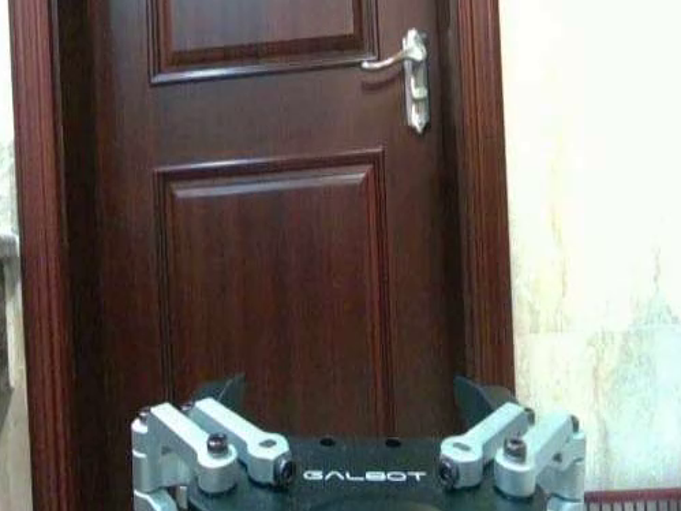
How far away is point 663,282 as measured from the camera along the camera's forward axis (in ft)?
2.519

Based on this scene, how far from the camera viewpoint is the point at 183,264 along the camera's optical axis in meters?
0.874

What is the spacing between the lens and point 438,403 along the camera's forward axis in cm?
87.5

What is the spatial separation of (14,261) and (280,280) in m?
0.467

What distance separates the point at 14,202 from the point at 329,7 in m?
0.638

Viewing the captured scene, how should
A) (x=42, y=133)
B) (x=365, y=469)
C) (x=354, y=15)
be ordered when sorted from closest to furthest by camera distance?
(x=365, y=469)
(x=42, y=133)
(x=354, y=15)

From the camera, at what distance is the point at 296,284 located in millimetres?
875

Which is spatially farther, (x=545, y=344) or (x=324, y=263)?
(x=324, y=263)

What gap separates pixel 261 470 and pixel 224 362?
2.579ft

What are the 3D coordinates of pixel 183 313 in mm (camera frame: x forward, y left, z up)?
(876, 313, -87)

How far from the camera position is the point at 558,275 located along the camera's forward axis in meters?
0.768

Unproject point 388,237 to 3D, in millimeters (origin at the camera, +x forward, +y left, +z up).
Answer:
(872, -93, 27)

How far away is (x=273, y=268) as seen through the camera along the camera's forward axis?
0.875 meters

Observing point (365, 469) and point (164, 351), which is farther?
point (164, 351)

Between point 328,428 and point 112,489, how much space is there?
1.445ft

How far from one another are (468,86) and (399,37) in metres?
0.187

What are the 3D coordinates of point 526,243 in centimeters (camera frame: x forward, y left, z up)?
(76.8, -31.7, 1.5)

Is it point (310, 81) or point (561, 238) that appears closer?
point (561, 238)

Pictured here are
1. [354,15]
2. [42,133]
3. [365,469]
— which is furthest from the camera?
[354,15]

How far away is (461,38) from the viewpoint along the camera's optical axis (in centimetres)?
75.7

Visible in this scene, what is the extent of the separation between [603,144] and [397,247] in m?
0.380

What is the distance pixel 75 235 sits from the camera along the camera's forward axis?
2.609ft

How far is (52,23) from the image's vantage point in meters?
0.761
